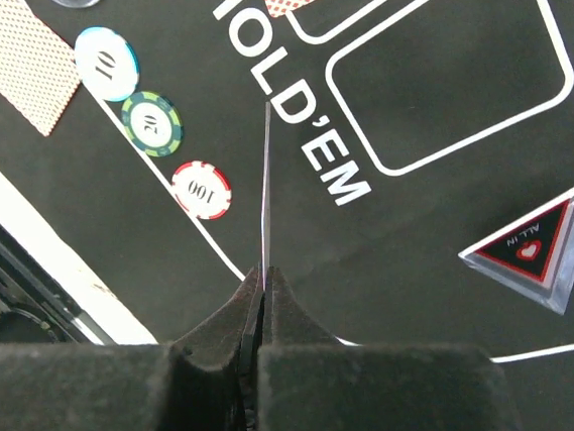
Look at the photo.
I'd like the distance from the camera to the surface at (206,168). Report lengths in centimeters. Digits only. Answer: 24.4
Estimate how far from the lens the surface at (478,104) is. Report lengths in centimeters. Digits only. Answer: 18.7
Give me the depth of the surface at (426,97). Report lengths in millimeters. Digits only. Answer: 192
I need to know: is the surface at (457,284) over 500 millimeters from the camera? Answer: No
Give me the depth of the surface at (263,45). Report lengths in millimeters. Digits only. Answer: 200
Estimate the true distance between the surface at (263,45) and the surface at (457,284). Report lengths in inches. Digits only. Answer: 6.9
